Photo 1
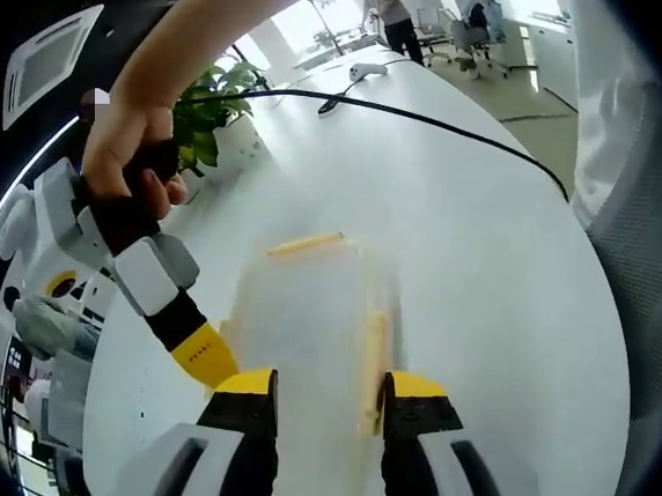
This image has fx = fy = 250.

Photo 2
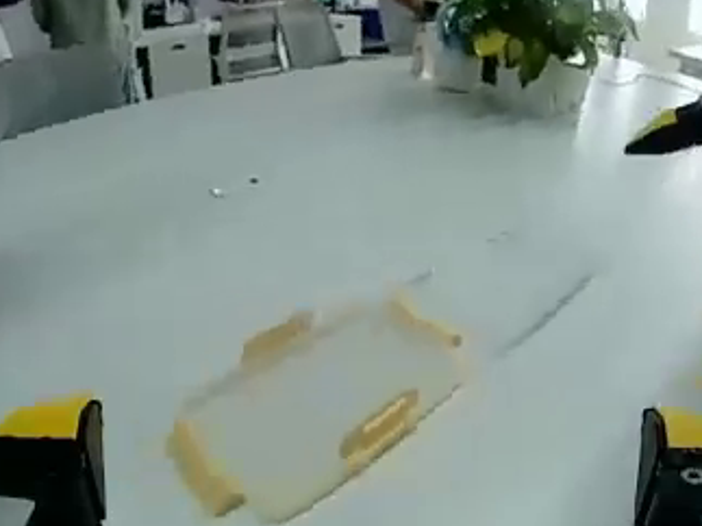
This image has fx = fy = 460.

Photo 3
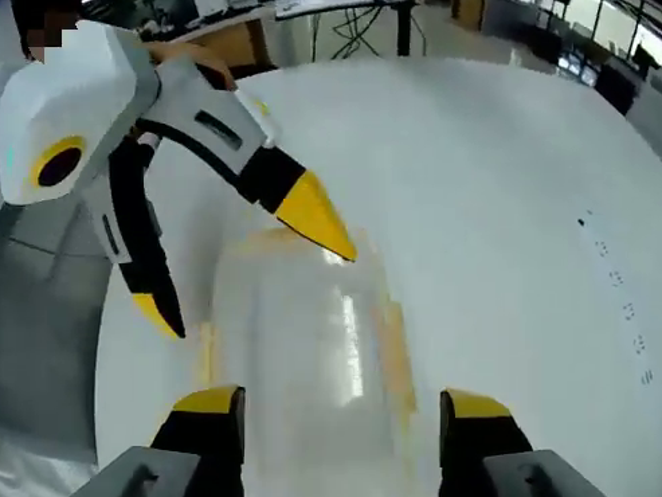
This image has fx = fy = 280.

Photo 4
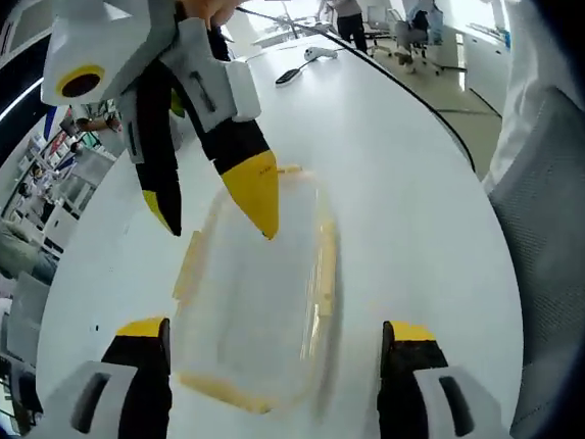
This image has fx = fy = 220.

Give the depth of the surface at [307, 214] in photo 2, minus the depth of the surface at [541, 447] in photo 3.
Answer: 35.9 centimetres
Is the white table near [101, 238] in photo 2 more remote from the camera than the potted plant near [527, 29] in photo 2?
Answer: nope
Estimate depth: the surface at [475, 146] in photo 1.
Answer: around 25.6 centimetres
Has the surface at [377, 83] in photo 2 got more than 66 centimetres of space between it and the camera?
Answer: yep
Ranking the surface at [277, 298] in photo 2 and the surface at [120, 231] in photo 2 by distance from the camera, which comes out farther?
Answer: the surface at [120, 231] in photo 2
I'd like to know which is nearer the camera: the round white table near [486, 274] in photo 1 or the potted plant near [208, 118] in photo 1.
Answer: the round white table
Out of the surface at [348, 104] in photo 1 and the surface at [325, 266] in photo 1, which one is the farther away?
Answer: the surface at [348, 104] in photo 1
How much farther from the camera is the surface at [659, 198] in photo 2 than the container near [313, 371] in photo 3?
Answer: 30.9 centimetres
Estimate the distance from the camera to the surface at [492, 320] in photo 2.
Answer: around 34.8 centimetres
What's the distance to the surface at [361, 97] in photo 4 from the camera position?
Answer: around 37.0 centimetres
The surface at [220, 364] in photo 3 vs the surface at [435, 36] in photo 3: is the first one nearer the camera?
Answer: yep
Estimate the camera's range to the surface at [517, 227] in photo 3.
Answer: around 25.2 centimetres
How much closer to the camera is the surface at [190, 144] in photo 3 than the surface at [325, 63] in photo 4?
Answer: 46.2 centimetres
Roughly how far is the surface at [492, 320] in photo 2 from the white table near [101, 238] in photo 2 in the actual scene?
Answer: around 41.0 centimetres
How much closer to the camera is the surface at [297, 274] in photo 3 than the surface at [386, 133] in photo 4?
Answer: 3.8 centimetres
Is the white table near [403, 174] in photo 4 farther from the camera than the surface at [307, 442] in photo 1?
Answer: yep
